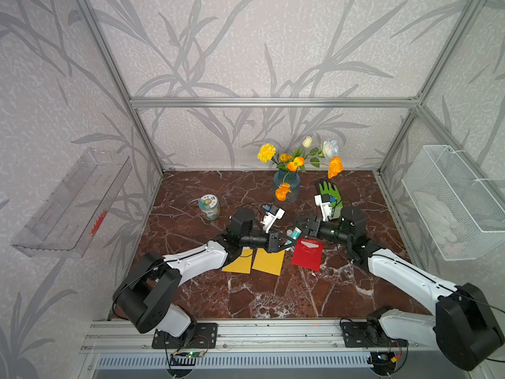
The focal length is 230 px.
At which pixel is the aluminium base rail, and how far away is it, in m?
(96, 335), 0.762 m
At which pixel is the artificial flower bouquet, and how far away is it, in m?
(329, 154), 0.832 m
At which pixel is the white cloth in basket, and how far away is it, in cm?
(436, 216), 78.3 cm
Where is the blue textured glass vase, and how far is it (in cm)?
(292, 178), 101.4 cm
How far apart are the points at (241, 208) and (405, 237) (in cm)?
77.6
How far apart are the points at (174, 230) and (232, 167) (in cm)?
45.5
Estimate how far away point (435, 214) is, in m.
0.78
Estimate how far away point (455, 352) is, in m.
0.42
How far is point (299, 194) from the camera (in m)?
1.13
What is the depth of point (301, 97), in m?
0.97
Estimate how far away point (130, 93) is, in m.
0.94
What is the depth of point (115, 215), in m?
0.91
